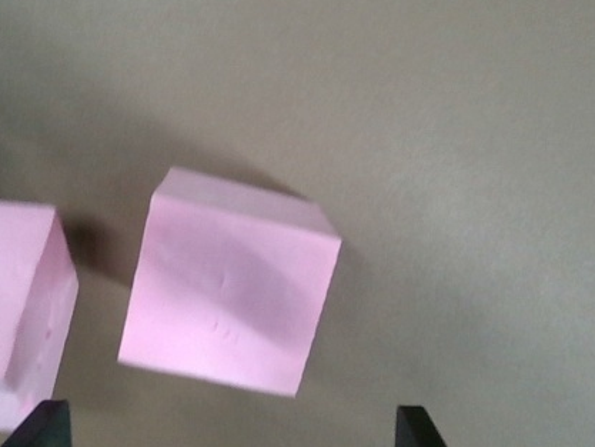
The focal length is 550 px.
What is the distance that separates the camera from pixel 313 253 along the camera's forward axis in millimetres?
180

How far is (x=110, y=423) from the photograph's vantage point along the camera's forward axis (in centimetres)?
25.2

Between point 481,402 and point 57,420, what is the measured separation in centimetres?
20.6

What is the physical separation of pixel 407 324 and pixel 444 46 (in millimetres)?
123

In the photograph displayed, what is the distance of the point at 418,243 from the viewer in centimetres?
24.8

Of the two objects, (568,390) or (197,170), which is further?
(568,390)

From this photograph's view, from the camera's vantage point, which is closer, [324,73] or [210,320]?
[210,320]

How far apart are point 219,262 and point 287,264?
22 mm

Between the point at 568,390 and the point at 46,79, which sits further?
the point at 568,390

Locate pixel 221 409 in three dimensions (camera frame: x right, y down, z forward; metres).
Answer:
(-0.036, 0.087, 0.257)

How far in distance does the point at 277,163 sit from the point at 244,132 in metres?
0.02

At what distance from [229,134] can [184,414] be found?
0.13m

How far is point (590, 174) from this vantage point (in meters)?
0.25

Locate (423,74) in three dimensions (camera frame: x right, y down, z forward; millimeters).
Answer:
(51, -61, 229)

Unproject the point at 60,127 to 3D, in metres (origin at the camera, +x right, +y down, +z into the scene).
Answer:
(-0.095, -0.038, 0.216)

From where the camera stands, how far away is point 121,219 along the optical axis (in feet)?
0.75

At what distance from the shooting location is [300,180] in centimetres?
23.4

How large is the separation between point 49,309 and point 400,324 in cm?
15.1

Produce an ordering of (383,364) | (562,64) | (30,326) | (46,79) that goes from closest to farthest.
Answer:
(30,326) → (46,79) → (562,64) → (383,364)

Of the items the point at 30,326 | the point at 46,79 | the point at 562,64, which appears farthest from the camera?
the point at 562,64

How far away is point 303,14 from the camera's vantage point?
0.22 metres

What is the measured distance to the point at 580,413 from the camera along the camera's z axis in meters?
0.28

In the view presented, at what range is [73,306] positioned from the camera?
231 millimetres
